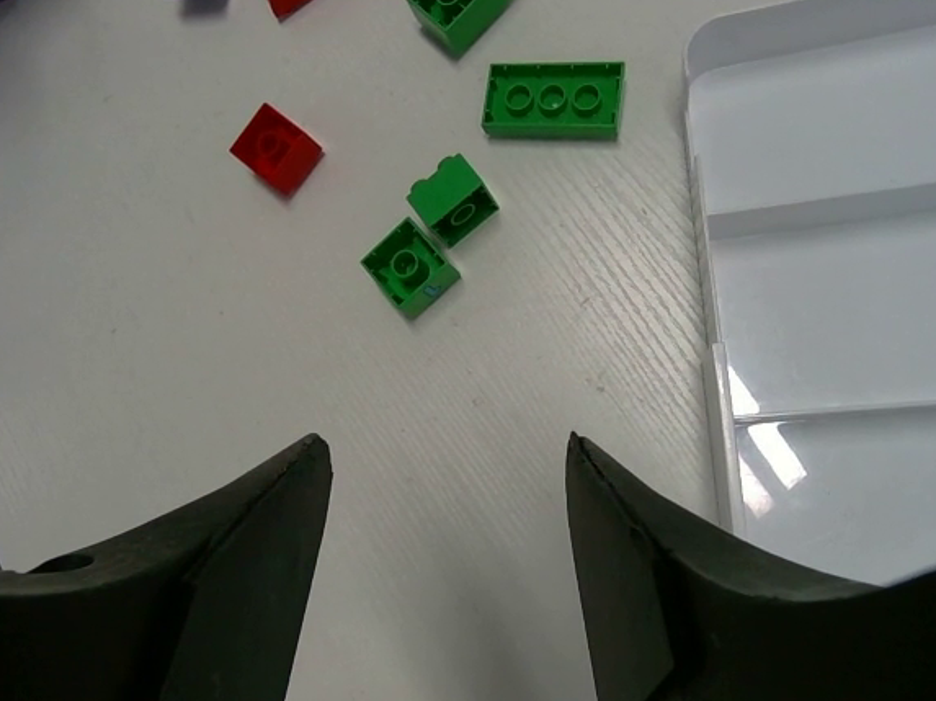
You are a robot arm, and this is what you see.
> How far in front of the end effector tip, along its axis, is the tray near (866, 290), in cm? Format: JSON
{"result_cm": 11.2}
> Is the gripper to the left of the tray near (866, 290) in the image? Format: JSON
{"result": true}
